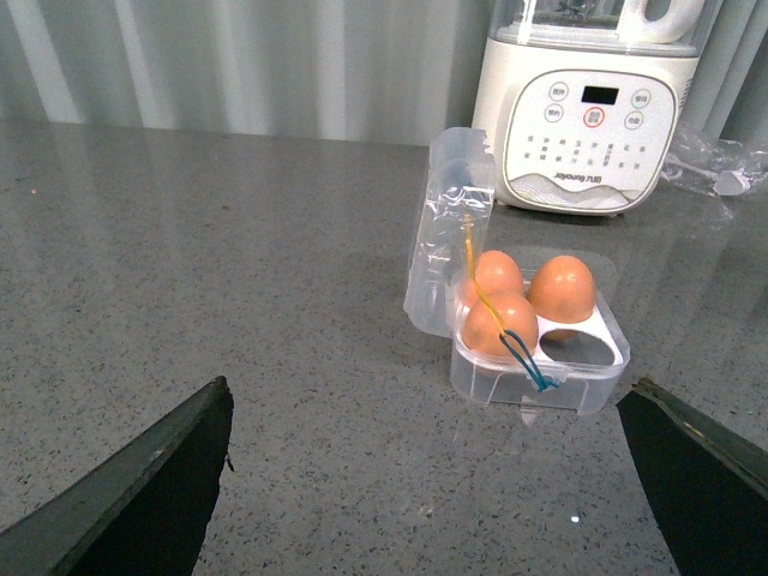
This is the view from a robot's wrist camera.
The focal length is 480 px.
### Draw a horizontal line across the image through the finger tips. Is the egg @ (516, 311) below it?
no

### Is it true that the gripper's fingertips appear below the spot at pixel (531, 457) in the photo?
no

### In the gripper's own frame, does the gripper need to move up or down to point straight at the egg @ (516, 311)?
down

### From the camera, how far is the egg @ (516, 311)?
27.2 cm

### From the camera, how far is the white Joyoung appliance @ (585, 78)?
44.3 cm

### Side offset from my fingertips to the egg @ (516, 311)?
right 6.7 cm

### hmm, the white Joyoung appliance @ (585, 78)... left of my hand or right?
right

